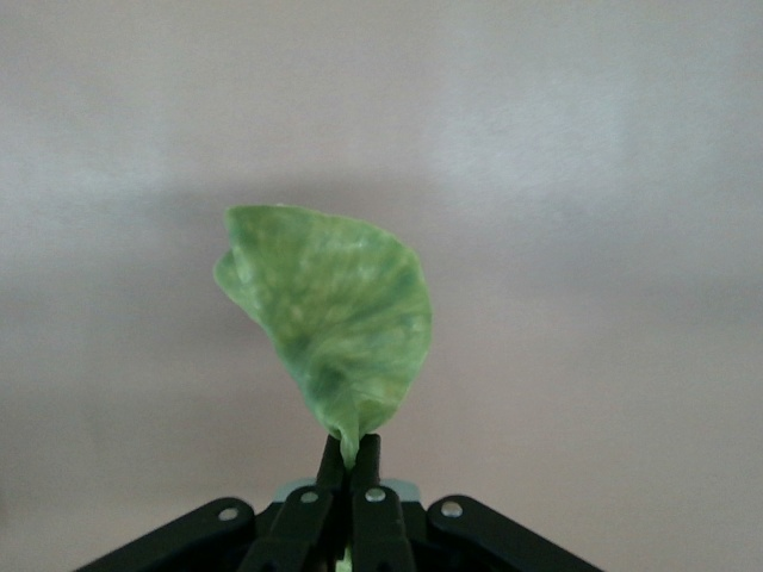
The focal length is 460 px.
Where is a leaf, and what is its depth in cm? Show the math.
Position in the image: (335, 288)
Endpoints: (272, 206), (405, 394)
Size in the image = sqrt((405 - 272)^2 + (394 - 206)^2) = 230 px
True size: about 8.9 cm
Depth = focal length * true size / size in the image = 460 * 8.9 / 230 = 17.8 cm
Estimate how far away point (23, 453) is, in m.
0.435
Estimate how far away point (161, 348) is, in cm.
40.2
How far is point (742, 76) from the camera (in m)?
0.324
